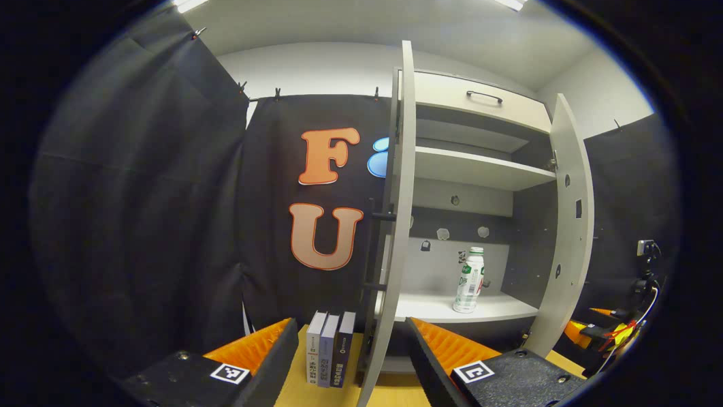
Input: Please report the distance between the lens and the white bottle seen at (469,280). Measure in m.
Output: around 0.481m
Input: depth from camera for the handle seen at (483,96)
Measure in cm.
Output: around 52.2cm
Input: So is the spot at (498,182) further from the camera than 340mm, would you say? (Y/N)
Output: Y
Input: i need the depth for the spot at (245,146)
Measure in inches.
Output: around 37.1in
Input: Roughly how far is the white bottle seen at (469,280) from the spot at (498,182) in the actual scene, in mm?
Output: around 409mm
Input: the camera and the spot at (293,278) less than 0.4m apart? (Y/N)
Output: N
